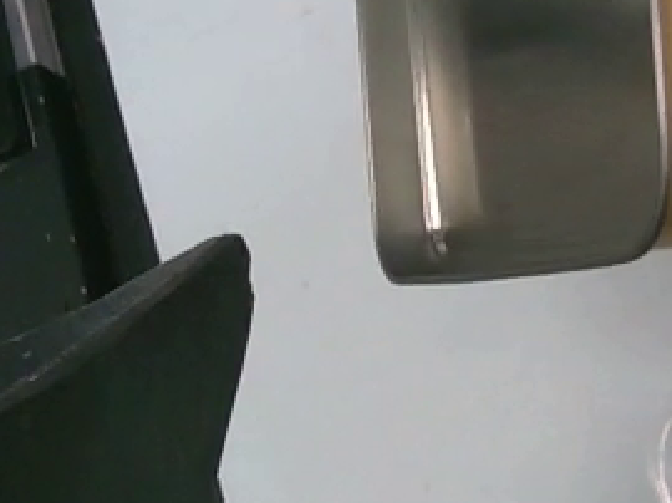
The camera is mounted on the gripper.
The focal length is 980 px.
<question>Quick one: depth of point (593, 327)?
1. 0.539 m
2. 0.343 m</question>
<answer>2</answer>
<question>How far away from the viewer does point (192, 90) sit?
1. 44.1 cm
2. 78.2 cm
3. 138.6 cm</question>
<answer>1</answer>
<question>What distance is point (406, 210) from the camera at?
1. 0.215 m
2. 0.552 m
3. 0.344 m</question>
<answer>1</answer>
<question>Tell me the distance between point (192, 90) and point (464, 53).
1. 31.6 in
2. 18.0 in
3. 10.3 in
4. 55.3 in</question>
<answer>3</answer>
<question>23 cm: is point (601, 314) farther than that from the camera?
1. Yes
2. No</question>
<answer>1</answer>
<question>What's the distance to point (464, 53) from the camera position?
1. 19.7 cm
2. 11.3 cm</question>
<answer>1</answer>
